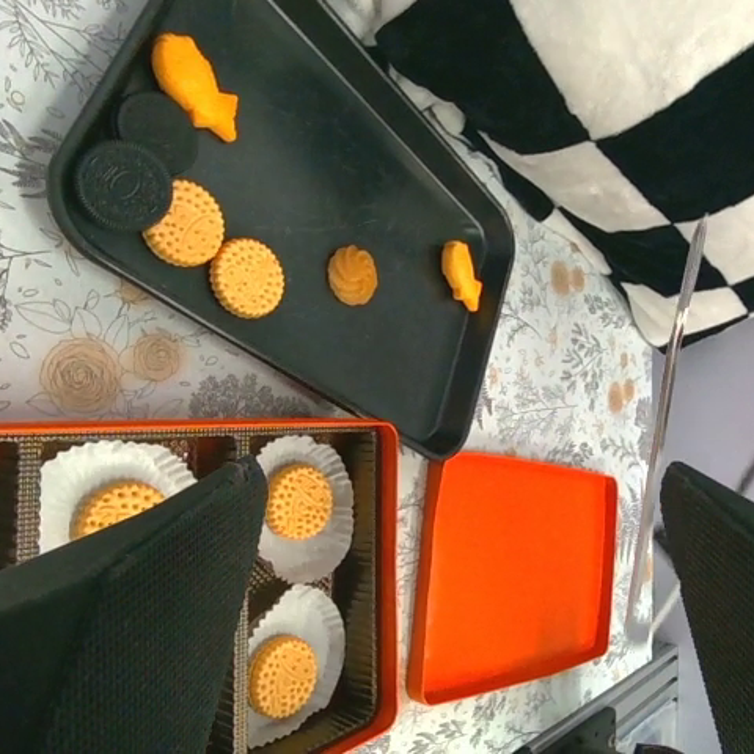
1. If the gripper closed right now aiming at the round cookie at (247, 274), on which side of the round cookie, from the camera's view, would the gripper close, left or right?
right
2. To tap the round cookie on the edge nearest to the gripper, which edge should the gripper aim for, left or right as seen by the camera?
right
